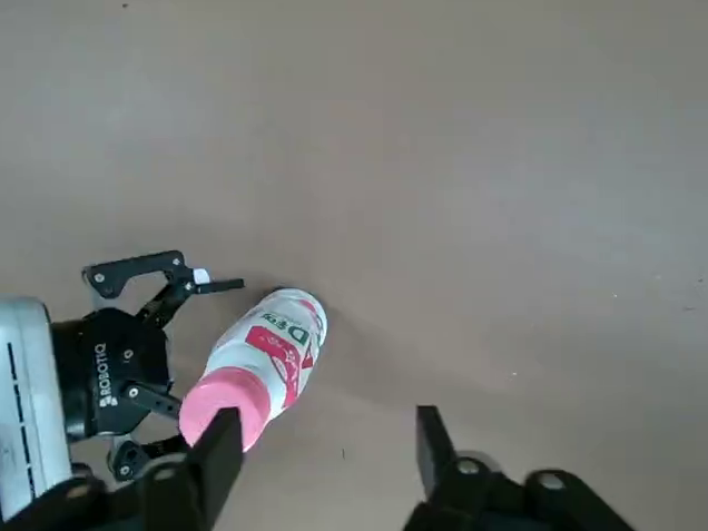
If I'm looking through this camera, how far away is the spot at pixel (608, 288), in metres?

~0.386 m.

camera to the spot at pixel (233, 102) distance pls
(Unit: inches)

~15.0 in.

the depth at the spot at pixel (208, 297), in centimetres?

~39.7 cm.

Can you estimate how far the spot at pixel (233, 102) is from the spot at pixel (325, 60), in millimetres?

~89 mm.

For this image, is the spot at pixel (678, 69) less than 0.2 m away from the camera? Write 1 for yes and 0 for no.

0

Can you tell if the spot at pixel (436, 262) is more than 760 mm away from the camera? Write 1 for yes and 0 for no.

0

